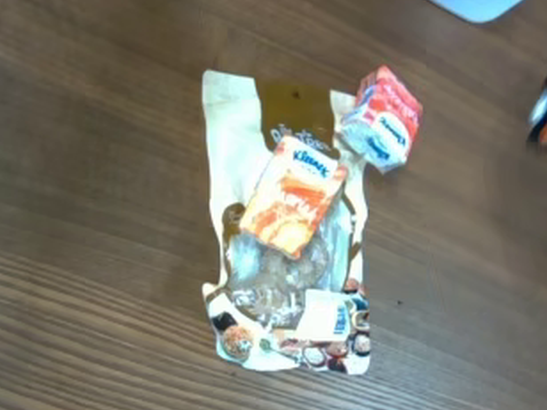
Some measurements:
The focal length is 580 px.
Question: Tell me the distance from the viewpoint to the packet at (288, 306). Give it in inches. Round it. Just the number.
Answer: 17

